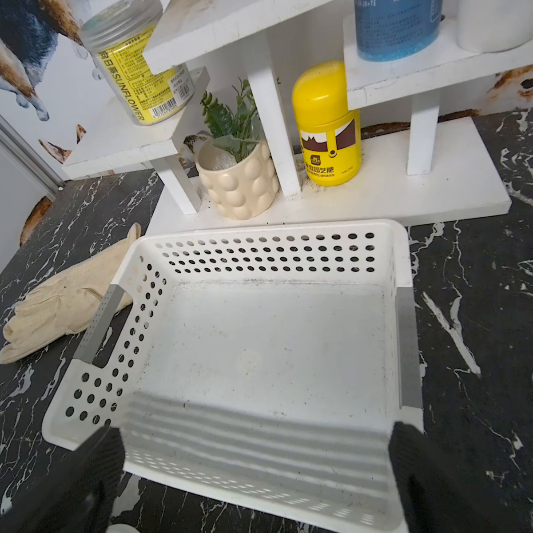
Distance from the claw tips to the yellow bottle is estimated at 318 millimeters.
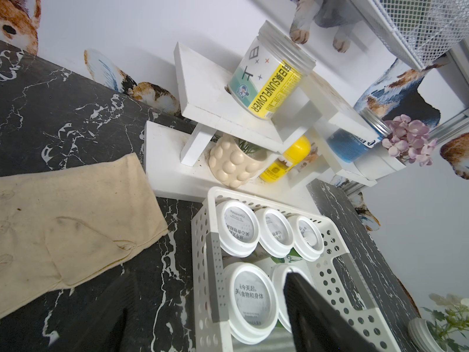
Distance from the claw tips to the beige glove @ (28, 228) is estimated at 207 millimeters.
